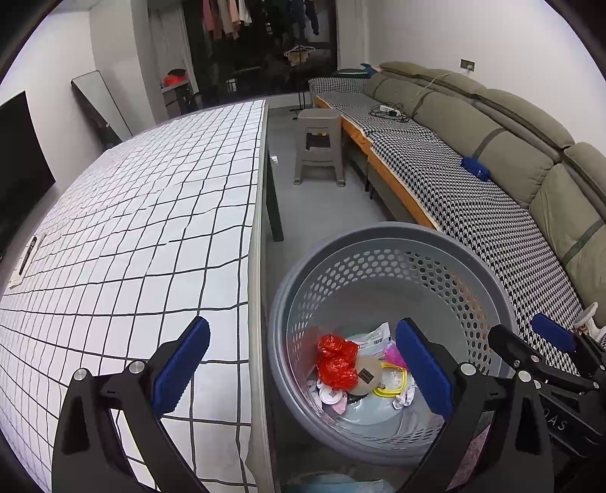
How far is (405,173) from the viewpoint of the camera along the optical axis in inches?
34.55

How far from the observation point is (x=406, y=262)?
0.300m

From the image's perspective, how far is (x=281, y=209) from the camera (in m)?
1.461

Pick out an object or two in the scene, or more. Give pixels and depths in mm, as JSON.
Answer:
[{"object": "checked tablecloth", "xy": [133, 228], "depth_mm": 270}, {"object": "long sofa", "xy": [492, 212], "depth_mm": 672}, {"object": "plastic stool", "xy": [318, 148], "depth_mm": 1469}]

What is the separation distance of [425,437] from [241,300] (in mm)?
235

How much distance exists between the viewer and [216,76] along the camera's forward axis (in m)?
2.528

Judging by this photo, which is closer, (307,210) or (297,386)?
(297,386)

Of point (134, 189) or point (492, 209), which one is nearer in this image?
point (134, 189)

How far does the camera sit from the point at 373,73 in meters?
2.070

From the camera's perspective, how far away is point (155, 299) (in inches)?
7.53

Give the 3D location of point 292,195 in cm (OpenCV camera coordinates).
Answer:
(-7.5, -39.8, 155.1)

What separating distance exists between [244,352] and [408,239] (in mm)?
232

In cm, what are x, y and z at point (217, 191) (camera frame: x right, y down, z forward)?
(-12.1, -8.9, 30.4)

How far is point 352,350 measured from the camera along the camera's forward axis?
337 mm

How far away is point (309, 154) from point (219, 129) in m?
1.081

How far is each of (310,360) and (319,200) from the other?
1.285m

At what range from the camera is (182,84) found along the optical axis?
2.207 m
